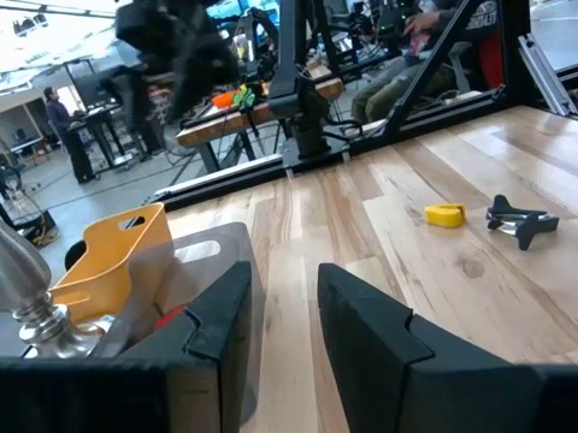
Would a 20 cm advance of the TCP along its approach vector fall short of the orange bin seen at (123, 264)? Yes.
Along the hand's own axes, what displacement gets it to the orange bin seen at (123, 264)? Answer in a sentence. Go 154 mm to the left, 136 mm down and 289 mm forward.
